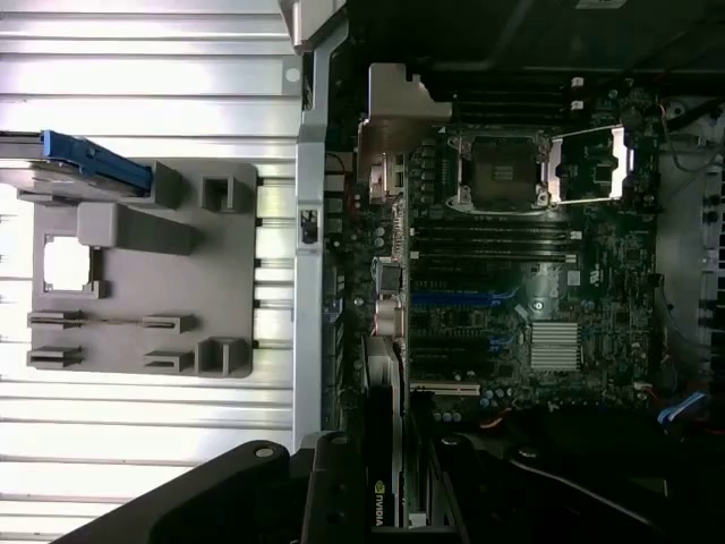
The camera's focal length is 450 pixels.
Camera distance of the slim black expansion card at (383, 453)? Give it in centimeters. about 13.5 cm
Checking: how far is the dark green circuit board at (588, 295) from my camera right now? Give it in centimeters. about 40.9 cm
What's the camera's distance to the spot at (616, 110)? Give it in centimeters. about 40.5 cm
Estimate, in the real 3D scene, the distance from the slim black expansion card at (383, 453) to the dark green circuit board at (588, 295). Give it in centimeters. about 34.3 cm
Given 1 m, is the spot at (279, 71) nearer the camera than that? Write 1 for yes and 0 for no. 1
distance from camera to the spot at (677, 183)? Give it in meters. about 0.414 m
